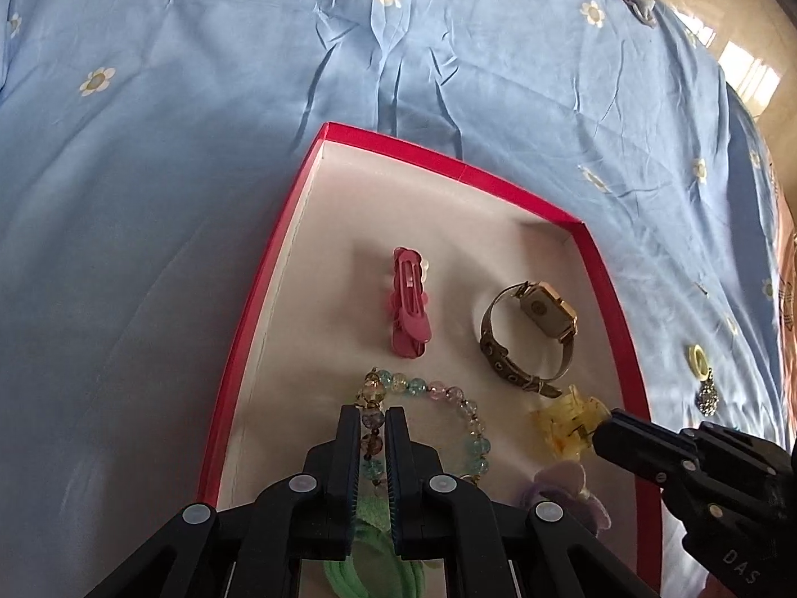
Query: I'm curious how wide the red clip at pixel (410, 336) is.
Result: 1.6 cm
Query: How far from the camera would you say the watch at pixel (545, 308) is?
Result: 18.0 cm
